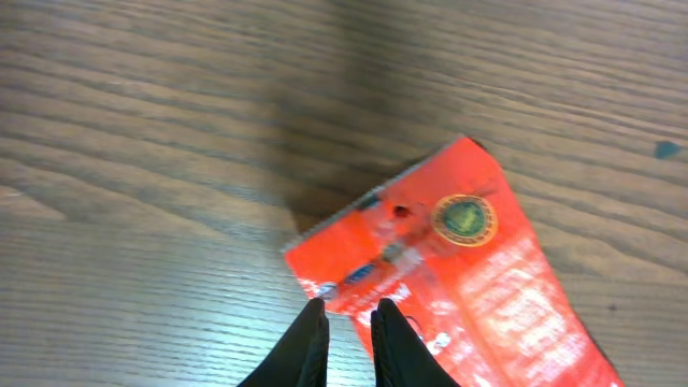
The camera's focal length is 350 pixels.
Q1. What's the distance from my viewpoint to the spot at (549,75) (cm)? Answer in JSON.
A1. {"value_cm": 19.5}

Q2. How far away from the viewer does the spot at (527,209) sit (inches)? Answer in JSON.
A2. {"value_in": 7.5}

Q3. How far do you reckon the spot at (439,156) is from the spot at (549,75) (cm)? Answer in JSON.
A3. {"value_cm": 8.3}

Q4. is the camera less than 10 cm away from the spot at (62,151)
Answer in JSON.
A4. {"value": false}

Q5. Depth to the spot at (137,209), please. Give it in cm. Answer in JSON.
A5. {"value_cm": 16.8}

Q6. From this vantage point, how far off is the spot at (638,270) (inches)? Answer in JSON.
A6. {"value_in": 7.7}

